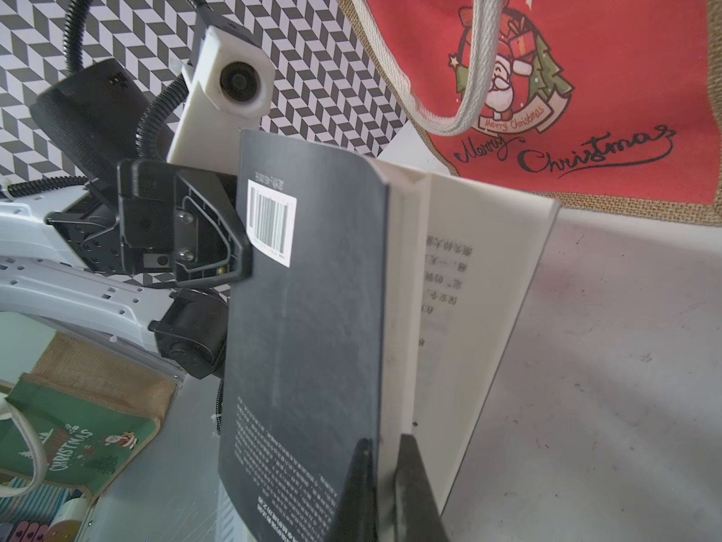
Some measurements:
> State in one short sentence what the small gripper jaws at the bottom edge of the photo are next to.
The gripper jaws are next to the lower end of the book.
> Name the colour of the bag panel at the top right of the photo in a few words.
Bright red
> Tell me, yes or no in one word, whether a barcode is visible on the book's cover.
Yes
> How far into the scene is the black book at (311, 329), counting from the camera? Roughly is fine. Answer in a sentence.
The camera sees the black book at (311, 329) at a depth of 11 cm.
